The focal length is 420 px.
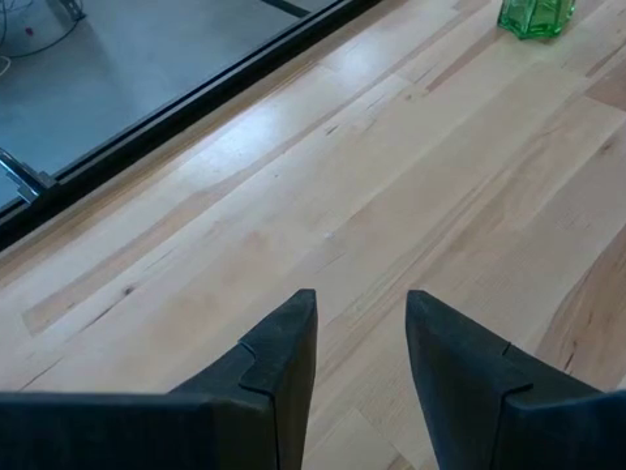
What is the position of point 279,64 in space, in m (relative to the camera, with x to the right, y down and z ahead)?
(-0.033, -0.172, 0.429)

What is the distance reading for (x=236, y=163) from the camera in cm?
35.8

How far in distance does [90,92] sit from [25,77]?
1.697 feet

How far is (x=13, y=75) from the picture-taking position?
239.7 centimetres

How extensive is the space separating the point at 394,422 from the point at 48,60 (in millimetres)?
2887

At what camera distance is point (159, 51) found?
2275 millimetres

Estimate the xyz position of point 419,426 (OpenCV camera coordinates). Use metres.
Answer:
(0.056, 0.101, 0.219)

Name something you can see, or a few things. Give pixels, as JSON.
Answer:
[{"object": "green vase", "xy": [537, 16]}]

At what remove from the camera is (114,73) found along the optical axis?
221.9 cm

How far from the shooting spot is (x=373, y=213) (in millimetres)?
303

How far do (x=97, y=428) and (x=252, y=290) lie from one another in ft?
0.83

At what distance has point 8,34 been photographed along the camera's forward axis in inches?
105.71

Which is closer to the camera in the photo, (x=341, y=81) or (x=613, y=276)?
(x=613, y=276)

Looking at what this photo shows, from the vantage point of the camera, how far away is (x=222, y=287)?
290 mm

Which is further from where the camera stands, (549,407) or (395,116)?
(395,116)

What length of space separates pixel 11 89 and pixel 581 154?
279.6 centimetres

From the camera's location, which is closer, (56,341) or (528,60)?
(56,341)

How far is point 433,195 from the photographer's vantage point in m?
0.30
